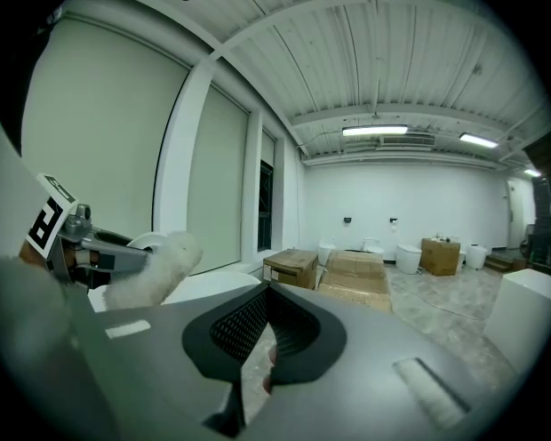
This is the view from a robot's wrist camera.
How much distance separates the camera from pixel [207, 187] in meters? Round it. -> 1.2 m
How much distance separates the camera from pixel [214, 257] in meters? Round it. -> 1.3 m
How much distance separates the camera from pixel [331, 110] in meters? Round it. -> 1.7 m
How much distance separates the camera from pixel [163, 220] in meters? Round it. -> 0.7 m
